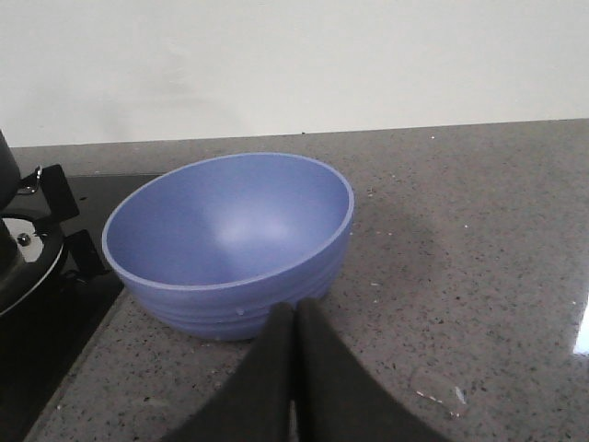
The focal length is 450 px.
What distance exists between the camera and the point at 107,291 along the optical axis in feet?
1.071

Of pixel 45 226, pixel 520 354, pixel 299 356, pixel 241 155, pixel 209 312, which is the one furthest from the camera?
pixel 45 226

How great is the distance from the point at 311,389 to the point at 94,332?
0.857 feet

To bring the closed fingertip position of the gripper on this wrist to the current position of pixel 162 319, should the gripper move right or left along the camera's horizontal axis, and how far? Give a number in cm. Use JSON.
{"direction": "left", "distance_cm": 7.2}

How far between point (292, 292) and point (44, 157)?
1.551ft

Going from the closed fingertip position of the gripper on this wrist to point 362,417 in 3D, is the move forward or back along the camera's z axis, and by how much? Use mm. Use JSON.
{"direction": "back", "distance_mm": 52}

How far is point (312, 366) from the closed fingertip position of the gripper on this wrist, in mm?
36

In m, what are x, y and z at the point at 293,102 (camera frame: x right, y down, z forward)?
(-0.006, -0.130, 0.541)

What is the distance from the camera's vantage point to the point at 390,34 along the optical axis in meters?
0.494

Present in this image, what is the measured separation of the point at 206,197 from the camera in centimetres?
32.6

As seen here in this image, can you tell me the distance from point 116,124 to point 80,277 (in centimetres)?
28.5

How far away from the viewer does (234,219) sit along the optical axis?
0.336m

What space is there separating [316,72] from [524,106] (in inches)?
9.59

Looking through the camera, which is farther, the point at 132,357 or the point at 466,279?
the point at 466,279

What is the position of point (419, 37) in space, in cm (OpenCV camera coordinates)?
(13.2, -18.9, 49.3)

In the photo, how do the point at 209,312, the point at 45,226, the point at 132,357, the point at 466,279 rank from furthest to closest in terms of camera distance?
the point at 45,226
the point at 466,279
the point at 132,357
the point at 209,312

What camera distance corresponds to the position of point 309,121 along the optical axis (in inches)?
21.76

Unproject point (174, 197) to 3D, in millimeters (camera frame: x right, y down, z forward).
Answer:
(-86, -10, 313)

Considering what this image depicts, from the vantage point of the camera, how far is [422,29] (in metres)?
0.490

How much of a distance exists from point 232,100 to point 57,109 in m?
0.219

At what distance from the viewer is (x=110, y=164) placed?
52.4 centimetres

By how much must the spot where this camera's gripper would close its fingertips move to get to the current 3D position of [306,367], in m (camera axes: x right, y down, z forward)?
(0.001, -0.003, -0.034)

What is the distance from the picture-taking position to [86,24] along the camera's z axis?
1.660ft

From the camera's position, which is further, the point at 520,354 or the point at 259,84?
the point at 259,84

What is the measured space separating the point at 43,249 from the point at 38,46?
290 millimetres

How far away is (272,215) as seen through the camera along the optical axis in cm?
33.7

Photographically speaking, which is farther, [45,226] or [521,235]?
[45,226]
